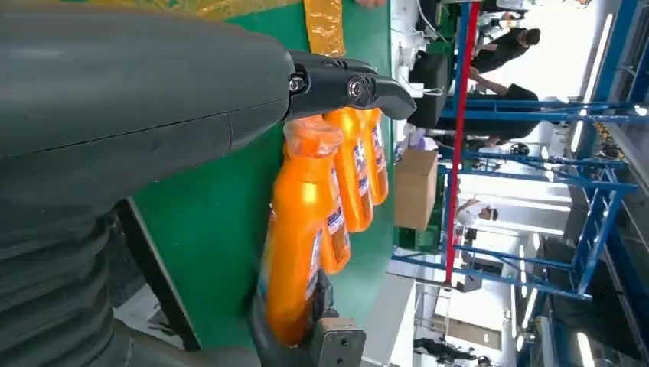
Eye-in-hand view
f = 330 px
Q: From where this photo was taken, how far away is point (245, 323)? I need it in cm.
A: About 42 cm
